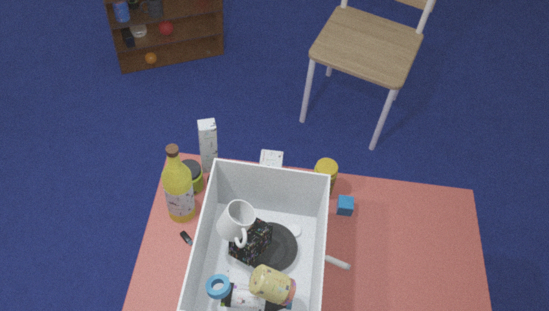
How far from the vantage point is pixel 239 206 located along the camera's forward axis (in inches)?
48.90

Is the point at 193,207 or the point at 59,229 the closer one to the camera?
the point at 193,207

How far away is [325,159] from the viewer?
1.398 meters

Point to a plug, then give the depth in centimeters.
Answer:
(186, 238), 135.6 centimeters

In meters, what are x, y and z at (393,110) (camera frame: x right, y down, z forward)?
(0.635, -0.241, 2.639)

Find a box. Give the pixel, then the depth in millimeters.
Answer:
(254,242), 1241 millimeters

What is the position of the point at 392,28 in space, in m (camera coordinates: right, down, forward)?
(0.552, -0.595, 2.320)

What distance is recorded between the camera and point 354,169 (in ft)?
7.853

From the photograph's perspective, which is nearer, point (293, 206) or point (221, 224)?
point (221, 224)

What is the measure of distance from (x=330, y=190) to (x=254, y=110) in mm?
1214

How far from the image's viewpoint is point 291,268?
1333 mm

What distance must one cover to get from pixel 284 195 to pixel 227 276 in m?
0.273

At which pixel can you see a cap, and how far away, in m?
(294, 229), 1.389 m

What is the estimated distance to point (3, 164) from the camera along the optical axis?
2.272 meters

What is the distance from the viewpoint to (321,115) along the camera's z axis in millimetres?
2582

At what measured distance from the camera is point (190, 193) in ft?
4.279

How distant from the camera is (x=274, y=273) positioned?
3.834 feet

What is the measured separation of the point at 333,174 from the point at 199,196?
0.397 metres

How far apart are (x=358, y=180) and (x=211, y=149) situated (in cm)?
46.2

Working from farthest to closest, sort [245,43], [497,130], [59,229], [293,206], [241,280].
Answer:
[245,43]
[497,130]
[59,229]
[293,206]
[241,280]
